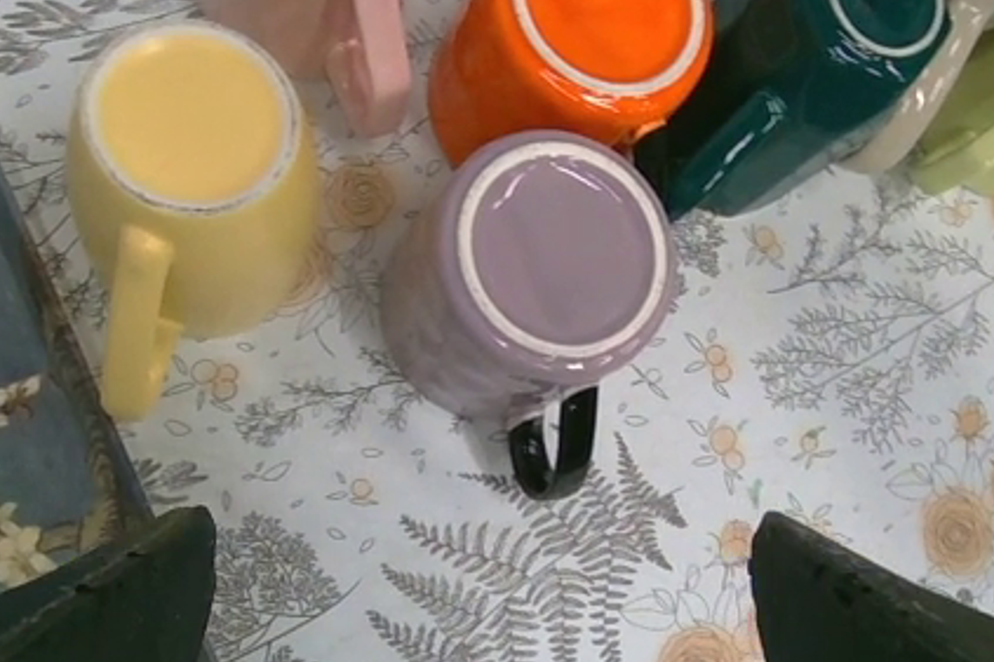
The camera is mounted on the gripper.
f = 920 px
Input: From the camera's perspective, should a hand pushing the teal mug near (816, 41) sideways toward the gripper start on its right or left side?
Output: right
Input: Copying the photo's arrangement of the teal mug near (816, 41) and the yellow mug near (191, 151) onto a shelf, which side would the yellow mug near (191, 151) occupy, left or right?
Output: left
Input: To approach the yellow mug near (191, 151), should a gripper at the image's centre head right or left in the picture?
Output: left
